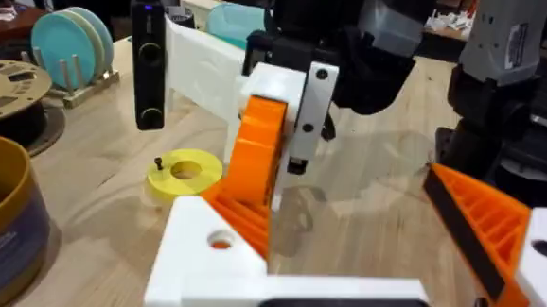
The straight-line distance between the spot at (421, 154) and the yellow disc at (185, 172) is 35.1 centimetres.
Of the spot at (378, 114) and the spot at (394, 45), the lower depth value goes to the spot at (394, 45).
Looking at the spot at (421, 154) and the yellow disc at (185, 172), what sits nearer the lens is the yellow disc at (185, 172).
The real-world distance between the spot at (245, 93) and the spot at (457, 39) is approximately 180.2 centimetres.
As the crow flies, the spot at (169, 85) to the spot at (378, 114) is 41.2 centimetres.
